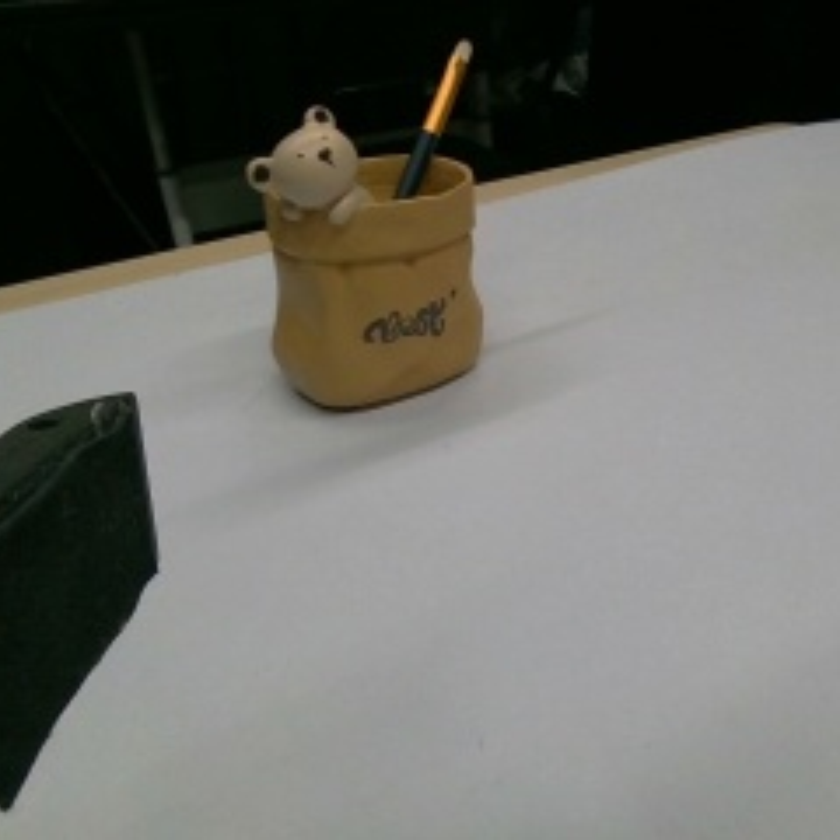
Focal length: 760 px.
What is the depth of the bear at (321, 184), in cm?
23.3
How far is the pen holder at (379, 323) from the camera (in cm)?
28.1
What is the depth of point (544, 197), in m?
0.500
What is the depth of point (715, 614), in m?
0.200
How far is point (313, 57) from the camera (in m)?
1.075
